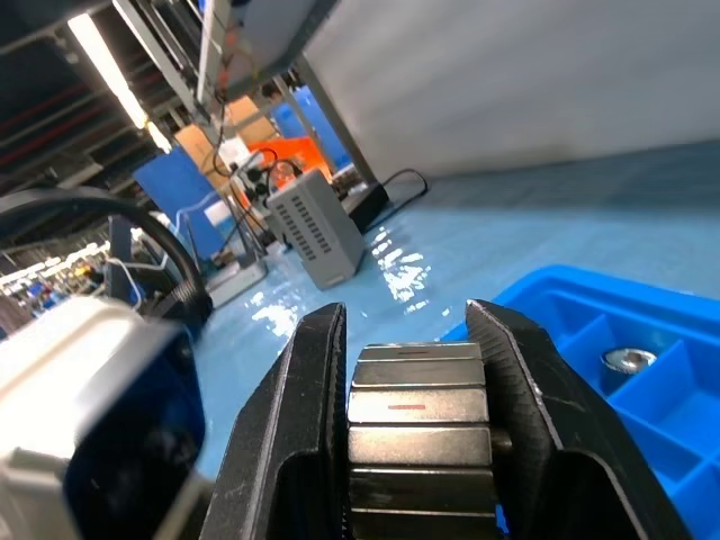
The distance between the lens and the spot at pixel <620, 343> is 10.5 inches.
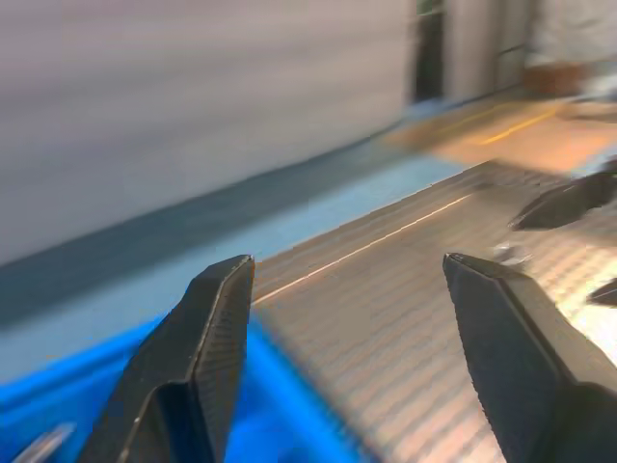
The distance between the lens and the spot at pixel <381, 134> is 34.0 inches.
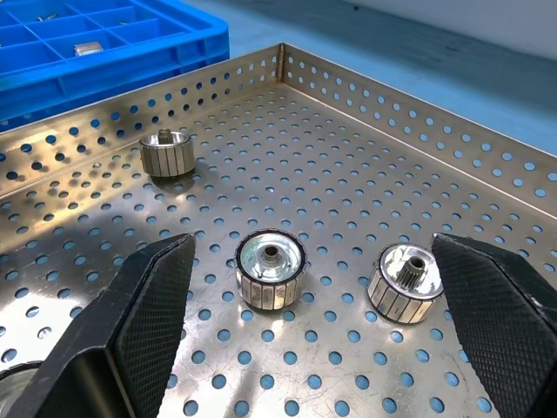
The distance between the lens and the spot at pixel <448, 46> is 17.9 inches.
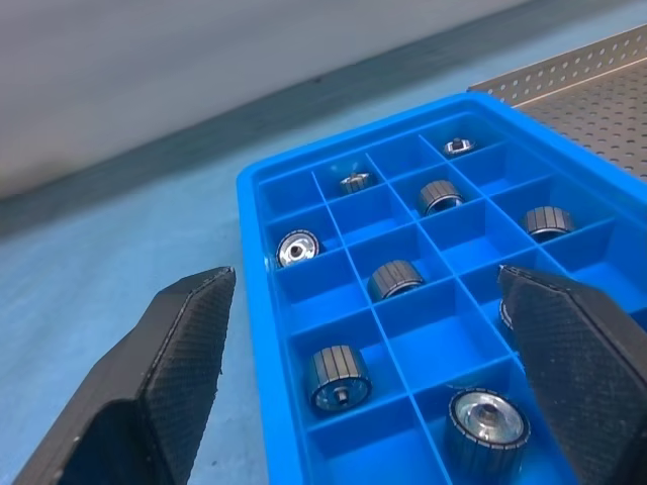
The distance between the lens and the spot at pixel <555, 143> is 10.7 inches.
